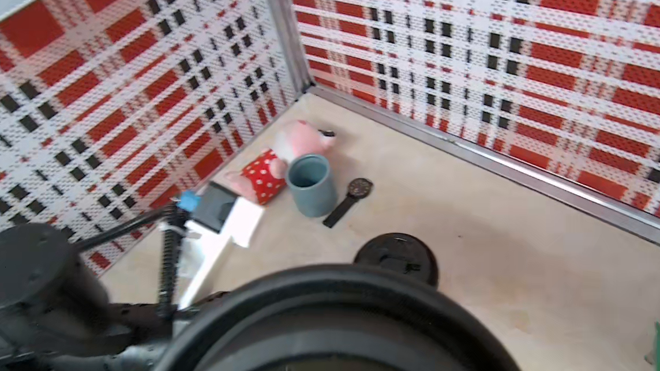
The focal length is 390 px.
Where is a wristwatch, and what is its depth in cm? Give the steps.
Location: (354, 197)
Opposite edges: (323, 224), (368, 179)
Span in the image = √((368 - 323)² + (224 - 179)²) = 64 px
Physical span ≈ 11.2 cm
Depth = focal length × physical span / span in the image = 390 × 11.2 / 64 = 68.2 cm
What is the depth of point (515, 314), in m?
0.515
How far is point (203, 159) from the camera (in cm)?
83.5
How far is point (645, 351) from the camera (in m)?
0.460
